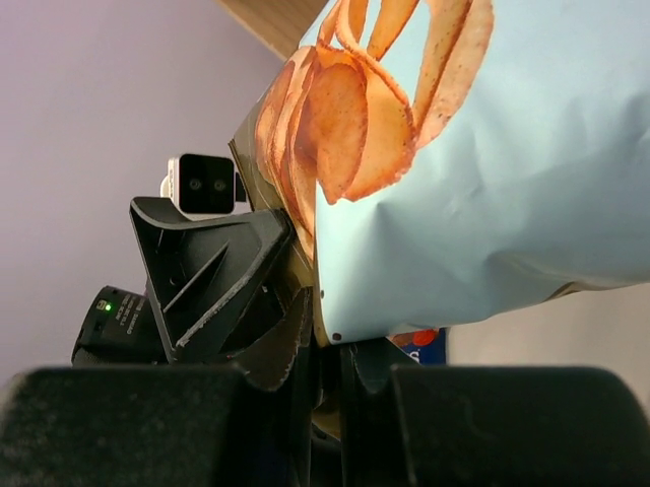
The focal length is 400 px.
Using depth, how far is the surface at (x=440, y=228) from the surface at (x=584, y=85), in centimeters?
about 3.2 cm
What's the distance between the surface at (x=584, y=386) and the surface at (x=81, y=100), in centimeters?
about 71.3 cm
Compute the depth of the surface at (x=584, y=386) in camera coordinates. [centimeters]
about 3.3 cm
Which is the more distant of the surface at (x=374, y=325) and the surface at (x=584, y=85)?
the surface at (x=374, y=325)
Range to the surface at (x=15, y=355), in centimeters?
about 58.6 cm
